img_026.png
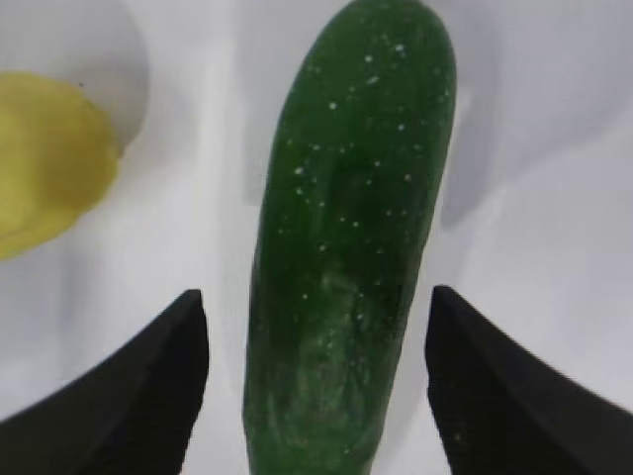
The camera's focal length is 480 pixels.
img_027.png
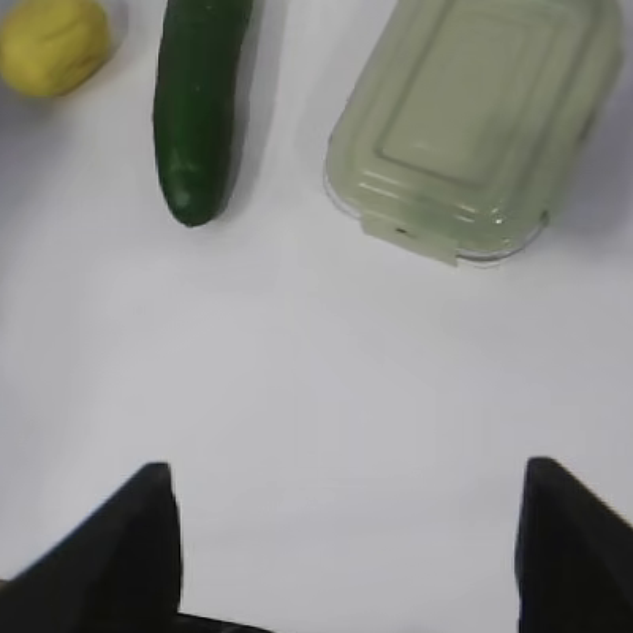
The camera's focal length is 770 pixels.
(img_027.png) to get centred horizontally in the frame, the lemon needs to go right.
